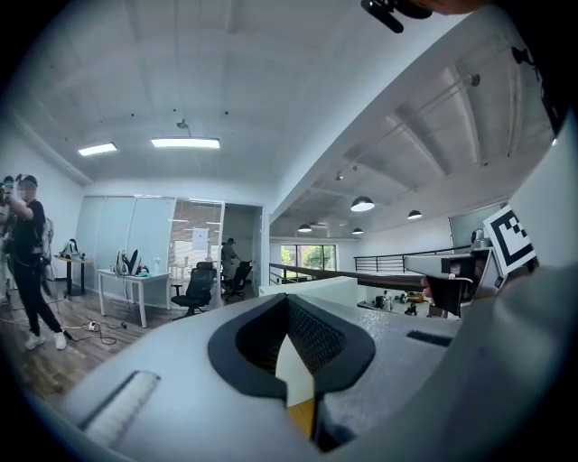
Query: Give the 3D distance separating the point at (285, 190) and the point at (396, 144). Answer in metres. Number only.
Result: 3.01
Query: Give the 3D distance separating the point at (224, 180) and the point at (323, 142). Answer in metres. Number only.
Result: 2.46
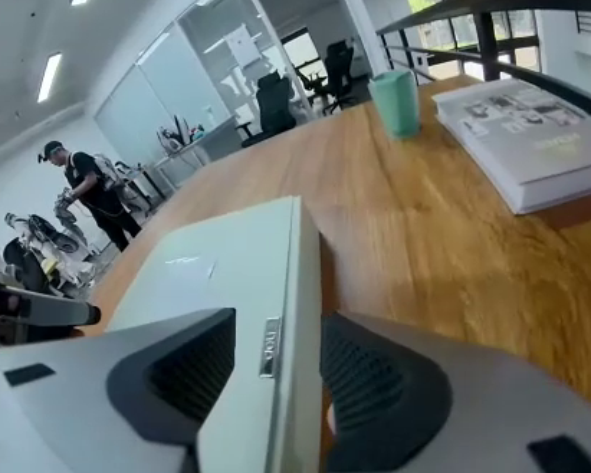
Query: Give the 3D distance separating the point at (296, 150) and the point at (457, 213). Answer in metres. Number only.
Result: 0.38
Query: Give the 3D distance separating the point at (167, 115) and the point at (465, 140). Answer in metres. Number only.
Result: 3.91
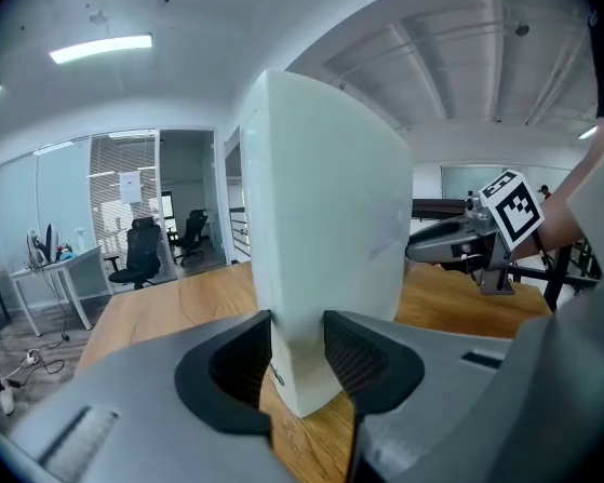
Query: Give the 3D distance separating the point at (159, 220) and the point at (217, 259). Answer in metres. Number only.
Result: 1.36
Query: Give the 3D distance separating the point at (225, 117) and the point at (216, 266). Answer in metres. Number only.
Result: 2.59
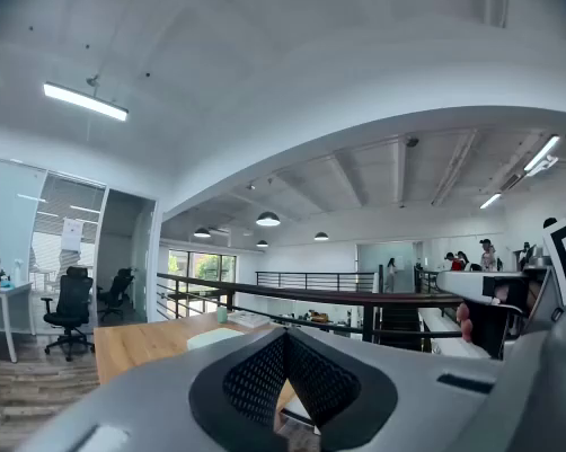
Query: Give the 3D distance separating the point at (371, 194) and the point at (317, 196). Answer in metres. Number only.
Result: 1.84
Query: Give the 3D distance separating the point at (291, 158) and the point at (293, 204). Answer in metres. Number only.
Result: 4.60
